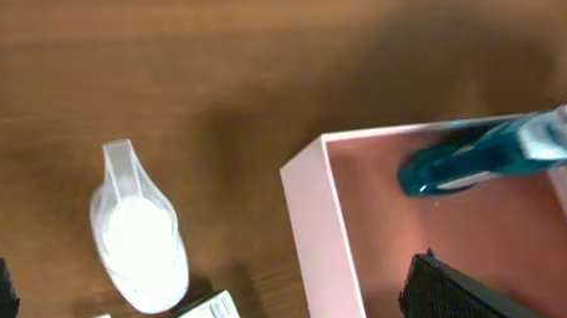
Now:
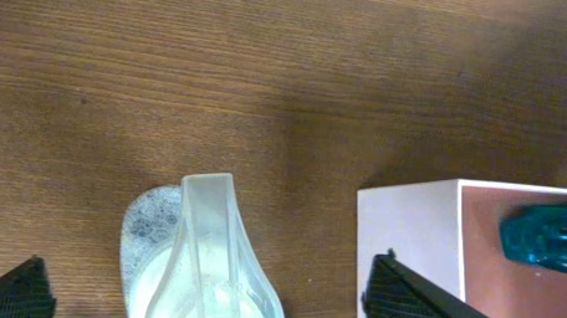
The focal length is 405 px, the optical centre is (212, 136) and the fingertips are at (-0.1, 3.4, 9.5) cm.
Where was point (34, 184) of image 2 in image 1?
[29, 215]
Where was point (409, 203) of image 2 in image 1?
[306, 164]
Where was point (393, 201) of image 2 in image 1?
[298, 168]
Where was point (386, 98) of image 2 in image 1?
[287, 97]
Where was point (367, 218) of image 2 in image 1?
[288, 187]
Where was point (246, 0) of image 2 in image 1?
[164, 47]
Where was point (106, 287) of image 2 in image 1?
[97, 281]
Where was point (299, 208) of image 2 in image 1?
[237, 193]
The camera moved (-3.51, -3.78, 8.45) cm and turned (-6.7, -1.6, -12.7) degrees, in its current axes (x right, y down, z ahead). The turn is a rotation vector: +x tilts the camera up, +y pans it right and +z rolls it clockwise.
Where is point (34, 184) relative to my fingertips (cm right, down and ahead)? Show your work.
Match in image 1: (29, 215)
Lens distortion: small
Without the rotation = (29, 215) rotated by (6.7, 1.6, 12.7) degrees = (37, 127)
Shift in y = 127 − 184 = -57 px
Pixels from centre = 127 − 136 = -9 px
Depth = (focal length × move down − pixels from centre × move ahead) ÷ shift = (405 × (-3.78) − (-9) × 8.45) ÷ (-57) = (-1530.9 − (-76.05)) ÷ (-57) = -1454.85 ÷ (-57) = 25.5 cm
Right of the camera = (x − centre x) × depth ÷ focal length = (34 − 212) × 25.5 ÷ 405 = -11.2 cm
Down from the camera = (y − centre y) × depth ÷ focal length = (184 − 136) × 25.5 ÷ 405 = 3.0 cm
From the fingertips = (right, down, depth) − fingertips = (-11.2, 3.0, 25.5) − (-0.1, 3.4, 9.5) = (-11.1, -0.4, 16.0) cm
Is that point where the fingertips would close? no
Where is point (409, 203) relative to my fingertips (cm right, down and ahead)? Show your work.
Match in image 1: (306, 164)
Lens distortion: small
Without the rotation = (306, 164) rotated by (6.7, 1.6, 12.7) degrees = (314, 138)
Shift in x = 314 − 409 = -95 px
Pixels from centre = 314 − 212 = 102 px
Depth = (focal length × move right − pixels from centre × move ahead) ÷ shift = (405 × (-3.51) − 102 × 8.45) ÷ (-95) = (-1421.55 − 861.9) ÷ (-95) = -2283.45 ÷ (-95) = 24.0 cm
Right of the camera = (x − centre x) × depth ÷ focal length = (409 − 212) × 24.0 ÷ 405 = 11.7 cm
Down from the camera = (y − centre y) × depth ÷ focal length = (203 − 136) × 24.0 ÷ 405 = 4.0 cm
From the fingertips = (right, down, depth) − fingertips = (11.7, 4.0, 24.0) − (-0.1, 3.4, 9.5) = (11.8, 0.6, 14.5) cm
Is that point where the fingertips would close? no
